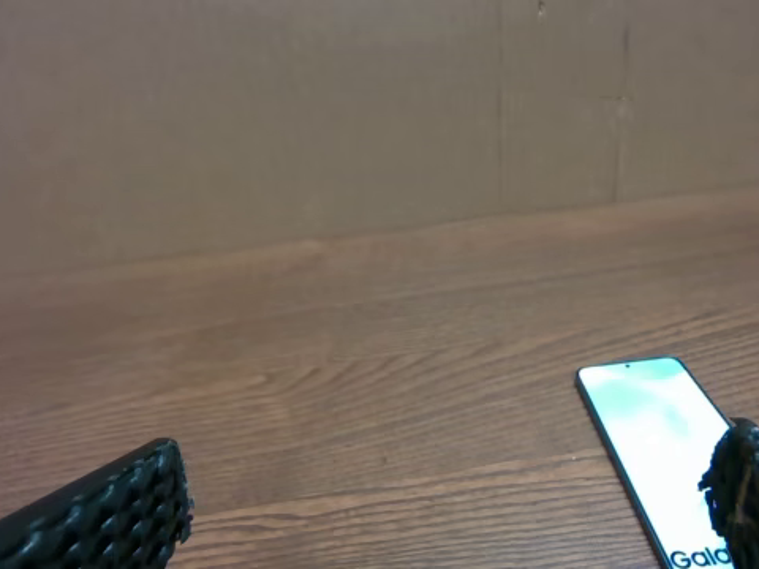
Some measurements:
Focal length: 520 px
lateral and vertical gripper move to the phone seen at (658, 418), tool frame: Right: 13.7 centimetres and down: 14.0 centimetres
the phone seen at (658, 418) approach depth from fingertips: 17.7 centimetres
